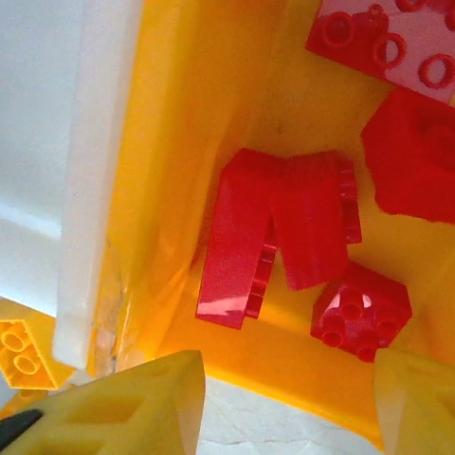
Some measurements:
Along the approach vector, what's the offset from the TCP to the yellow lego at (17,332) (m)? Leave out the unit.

0.078

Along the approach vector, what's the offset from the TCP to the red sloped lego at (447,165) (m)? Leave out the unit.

0.031

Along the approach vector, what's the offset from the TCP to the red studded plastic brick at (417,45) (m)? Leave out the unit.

0.053

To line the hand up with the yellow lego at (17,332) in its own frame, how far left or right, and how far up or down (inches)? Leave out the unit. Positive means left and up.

(5.4, -2.3)

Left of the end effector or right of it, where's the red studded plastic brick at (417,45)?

right

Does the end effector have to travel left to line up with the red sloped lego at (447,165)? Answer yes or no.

no

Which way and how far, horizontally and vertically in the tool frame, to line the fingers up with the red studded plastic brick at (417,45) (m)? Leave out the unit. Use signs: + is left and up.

(-0.038, 0.073)

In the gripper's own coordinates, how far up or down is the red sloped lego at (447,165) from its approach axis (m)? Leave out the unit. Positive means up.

0.043

